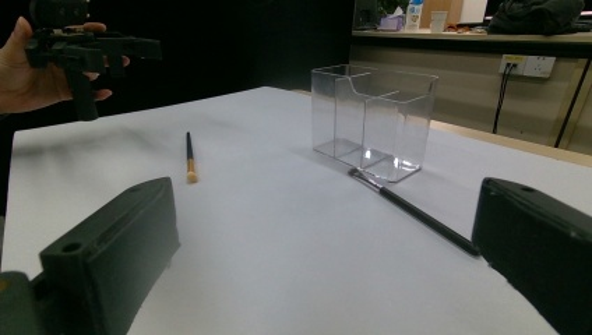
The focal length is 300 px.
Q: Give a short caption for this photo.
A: Two brushes beside a clear organizer
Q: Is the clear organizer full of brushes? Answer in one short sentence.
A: No, the clear organizer is empty.
Q: Estimate, in the real 3D scene, the distance from pixel (379, 20) to the thin black brush at pixel (411, 208). Use m.
A: 2.008
Q: What depth does the camera see pixel (379, 20) at in m?
A: 1.953
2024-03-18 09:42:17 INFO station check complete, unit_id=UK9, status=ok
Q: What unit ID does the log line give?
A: The unit ID is UK9
Q: Distance from camera to pixel (25, 229) minus distance to pixel (418, 258): what is it in m?
A: 0.046
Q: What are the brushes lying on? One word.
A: Table
